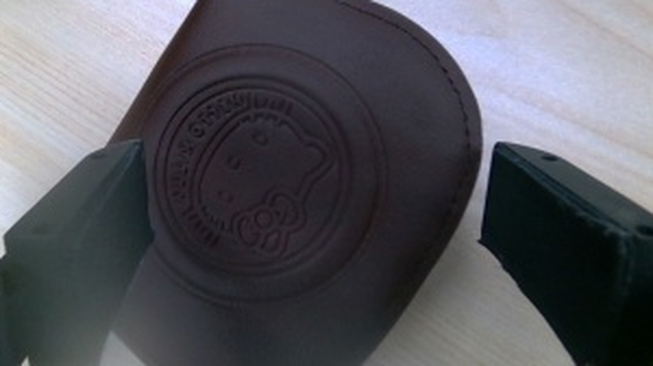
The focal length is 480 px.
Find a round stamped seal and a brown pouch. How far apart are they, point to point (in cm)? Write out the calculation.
Round stamped seal: pixel (266, 166), depth ≈ 11.6 cm
Brown pouch: pixel (303, 112), depth ≈ 11.4 cm
Offset in the image plane ≈ 1.6 cm
Depth offset = 11.6 - 11.4 = 0.2 cm
Distance = sqrt(offset in the image plane^2 + depth offset^2) = sqrt(1.6^2 + 0.2^2) = 1.6 cm
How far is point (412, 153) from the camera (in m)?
0.111
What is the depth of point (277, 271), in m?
0.116
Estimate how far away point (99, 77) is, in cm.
15.1
